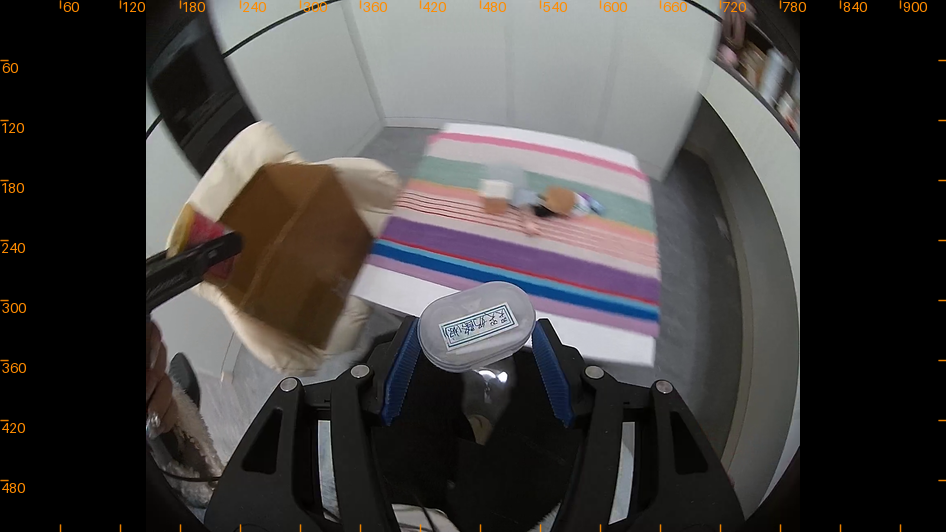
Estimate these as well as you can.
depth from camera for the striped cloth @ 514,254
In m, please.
0.441 m.
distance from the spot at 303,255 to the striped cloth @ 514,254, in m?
0.356 m.
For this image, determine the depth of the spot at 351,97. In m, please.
1.148 m.
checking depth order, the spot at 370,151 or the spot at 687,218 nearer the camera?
The spot at 687,218.
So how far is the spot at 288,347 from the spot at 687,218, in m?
1.635 m.
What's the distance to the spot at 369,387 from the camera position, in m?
0.070 m.
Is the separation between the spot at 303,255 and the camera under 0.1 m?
Nope.
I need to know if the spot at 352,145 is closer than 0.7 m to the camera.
Nope.
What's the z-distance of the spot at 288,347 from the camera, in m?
0.352 m.
